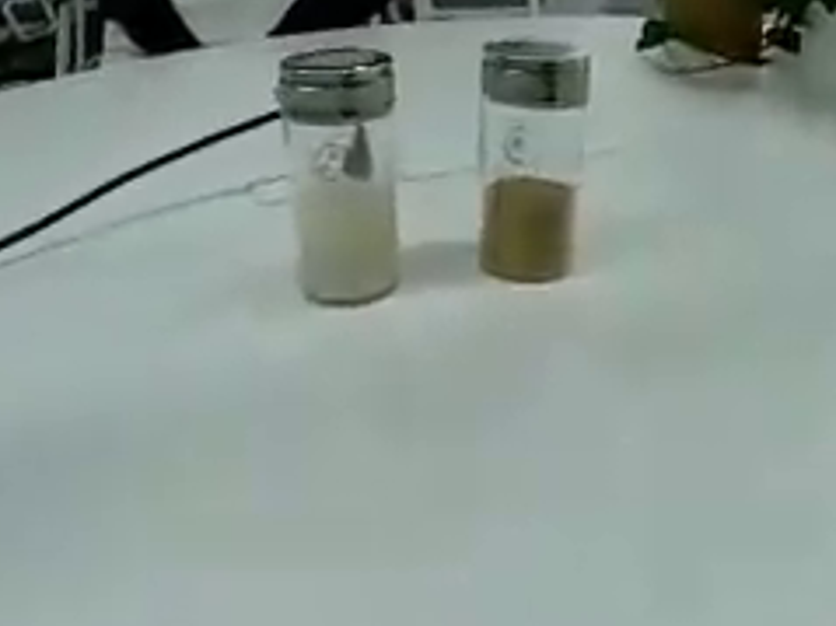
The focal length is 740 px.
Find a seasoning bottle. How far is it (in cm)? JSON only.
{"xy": [337, 89], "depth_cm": 30.9}
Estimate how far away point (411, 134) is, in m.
0.589
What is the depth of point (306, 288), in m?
0.379
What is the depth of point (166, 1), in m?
1.009
